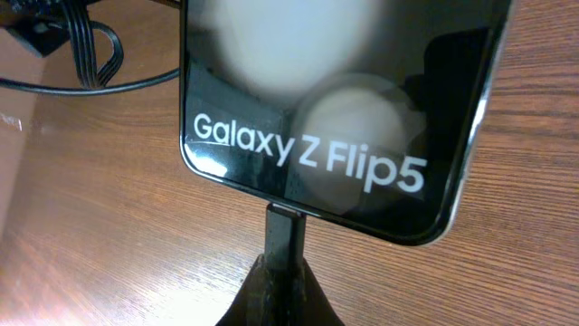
jaw tip to the phone at 336,86 distance (meters)	0.062
